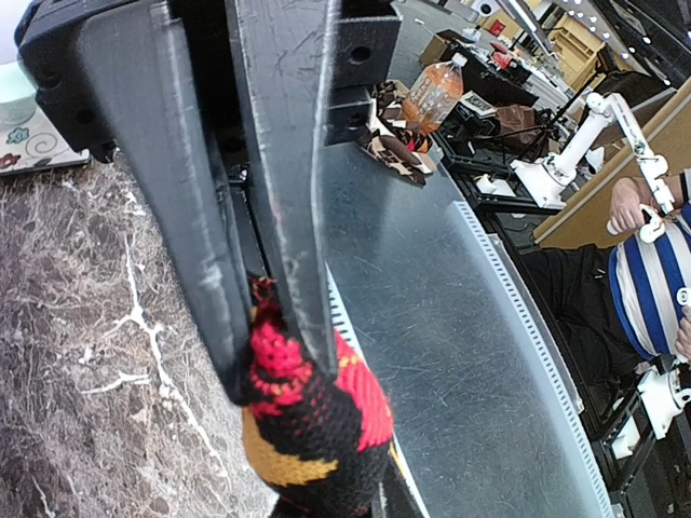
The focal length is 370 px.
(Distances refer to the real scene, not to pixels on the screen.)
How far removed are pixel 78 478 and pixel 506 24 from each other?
558.4 cm

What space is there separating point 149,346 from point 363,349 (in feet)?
0.781

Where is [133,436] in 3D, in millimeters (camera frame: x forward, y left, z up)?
(274, 184, -159)

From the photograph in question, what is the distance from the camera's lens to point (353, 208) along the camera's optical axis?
559 mm

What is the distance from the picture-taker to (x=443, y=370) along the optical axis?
17.98 inches

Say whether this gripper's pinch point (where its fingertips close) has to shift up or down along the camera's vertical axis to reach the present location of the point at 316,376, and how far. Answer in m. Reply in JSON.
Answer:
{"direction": "up", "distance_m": 0.035}

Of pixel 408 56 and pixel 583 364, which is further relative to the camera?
pixel 408 56

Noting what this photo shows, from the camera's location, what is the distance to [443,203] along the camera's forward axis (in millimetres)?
676

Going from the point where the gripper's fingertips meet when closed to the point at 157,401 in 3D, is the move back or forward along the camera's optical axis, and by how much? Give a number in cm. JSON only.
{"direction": "forward", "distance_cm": 21.0}

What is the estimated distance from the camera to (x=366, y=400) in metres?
0.065

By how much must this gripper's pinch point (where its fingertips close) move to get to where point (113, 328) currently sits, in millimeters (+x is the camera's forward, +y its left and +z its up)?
(227, 224, -14)

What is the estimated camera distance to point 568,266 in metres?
0.901

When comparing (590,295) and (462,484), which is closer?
(462,484)

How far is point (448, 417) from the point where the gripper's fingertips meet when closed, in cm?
38.1

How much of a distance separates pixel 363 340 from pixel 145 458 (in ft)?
0.899

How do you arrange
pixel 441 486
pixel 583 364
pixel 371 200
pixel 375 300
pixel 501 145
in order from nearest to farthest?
pixel 441 486, pixel 375 300, pixel 371 200, pixel 583 364, pixel 501 145

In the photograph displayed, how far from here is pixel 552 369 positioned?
1.812ft

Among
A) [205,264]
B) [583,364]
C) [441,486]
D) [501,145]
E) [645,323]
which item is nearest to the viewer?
[205,264]

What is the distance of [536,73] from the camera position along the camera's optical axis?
3.226 m

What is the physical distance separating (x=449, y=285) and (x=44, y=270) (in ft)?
1.785

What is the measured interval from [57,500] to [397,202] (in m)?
0.614

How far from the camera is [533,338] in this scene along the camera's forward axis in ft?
1.889

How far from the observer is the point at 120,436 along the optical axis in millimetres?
268

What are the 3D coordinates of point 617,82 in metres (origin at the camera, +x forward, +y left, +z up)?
(1.815, -1.910, 1.214)

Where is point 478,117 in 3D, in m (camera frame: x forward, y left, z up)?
(2.712, -1.156, 1.168)

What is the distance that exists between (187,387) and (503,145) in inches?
130.51
